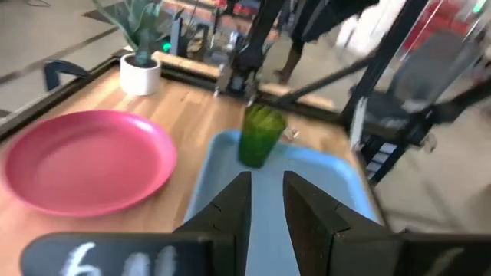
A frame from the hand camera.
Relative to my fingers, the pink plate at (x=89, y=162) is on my left.
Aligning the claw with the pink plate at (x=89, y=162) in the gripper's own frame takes 28.9cm left and 12.9cm down.
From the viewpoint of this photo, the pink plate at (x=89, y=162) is 43.4cm away.
